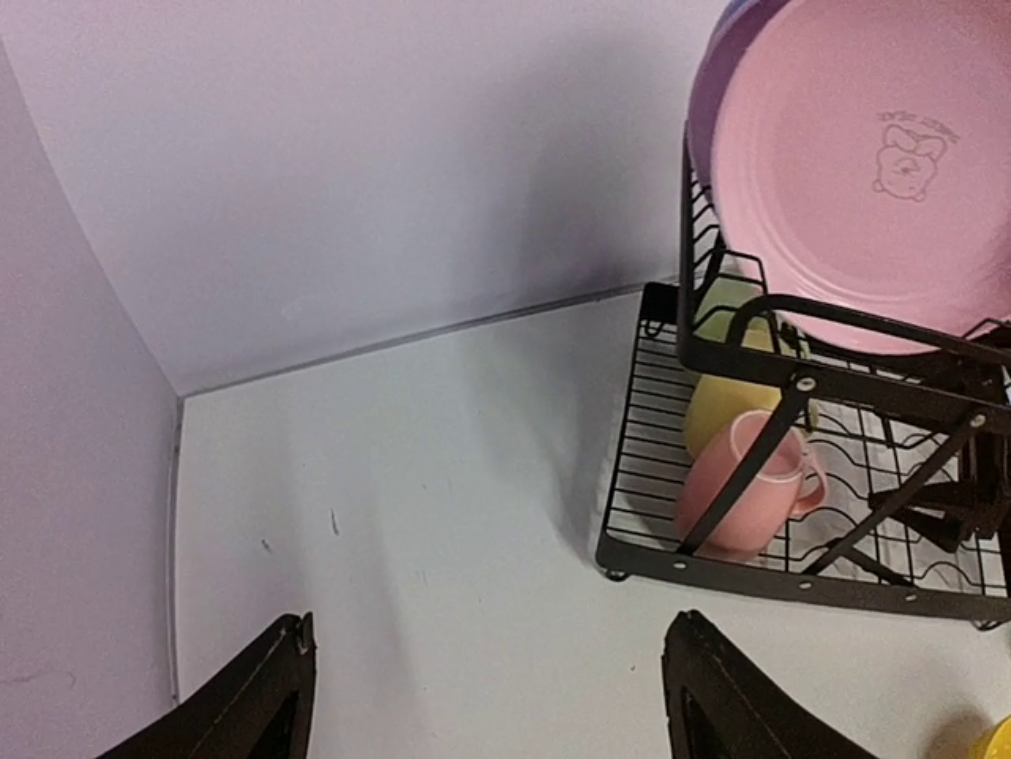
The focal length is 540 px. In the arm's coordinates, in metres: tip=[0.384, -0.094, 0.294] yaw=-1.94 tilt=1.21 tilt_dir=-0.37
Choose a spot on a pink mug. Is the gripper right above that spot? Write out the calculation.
Pink mug: at (770, 498)
Spot straight below the gripper: (497, 749)
Error right in the picture: about 0.170 m
Error up in the picture: about 0.124 m
Picture right, in the arm's axes = (cos(yaw), sin(yaw)) = (cos(-1.94), sin(-1.94)) = (-0.361, -0.933)
Picture up, in the arm's axes = (-sin(yaw), cos(yaw)) = (0.933, -0.361)
Move = error right * picture right + error up * picture up = 0.170 * (-0.361, -0.933) + 0.124 * (0.933, -0.361) = (0.054, -0.203) m
Target = tip + move = (0.384, -0.094) + (0.054, -0.203) = (0.438, -0.297) m
Length of the move = sqrt(0.054^2 + (-0.203)^2) = 0.210 m
Lined up (within 0.02 m)? 0.210 >= 0.02, so no
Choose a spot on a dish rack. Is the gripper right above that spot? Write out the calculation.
Dish rack: at (882, 514)
Spot straight below the gripper: (497, 749)
Error right in the picture: about 0.218 m
Error up in the picture: about 0.082 m
Picture right, in the arm's axes = (cos(yaw), sin(yaw)) = (cos(-1.94), sin(-1.94)) = (-0.361, -0.933)
Picture up, in the arm's axes = (-sin(yaw), cos(yaw)) = (0.933, -0.361)
Move = error right * picture right + error up * picture up = 0.218 * (-0.361, -0.933) + 0.082 * (0.933, -0.361) = (-0.002, -0.233) m
Target = tip + move = (0.384, -0.094) + (-0.002, -0.233) = (0.382, -0.327) m
Length of the move = sqrt((-0.002)^2 + (-0.233)^2) = 0.233 m
Lined up (within 0.02 m)? 0.233 >= 0.02, so no
